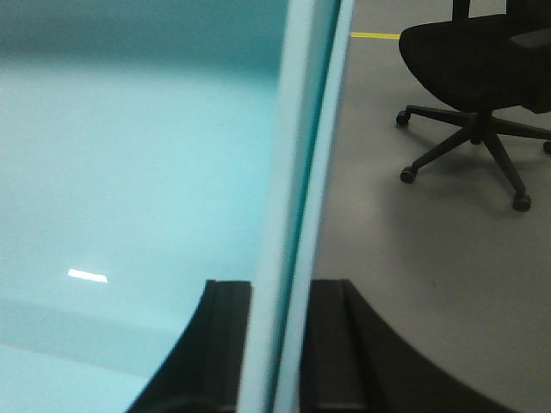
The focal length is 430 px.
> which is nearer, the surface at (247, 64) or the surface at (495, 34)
surface at (247, 64)
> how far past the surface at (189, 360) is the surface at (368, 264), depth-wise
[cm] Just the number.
131.3
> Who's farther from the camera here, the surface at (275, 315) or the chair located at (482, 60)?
chair located at (482, 60)
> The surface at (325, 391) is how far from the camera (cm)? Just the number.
7.1
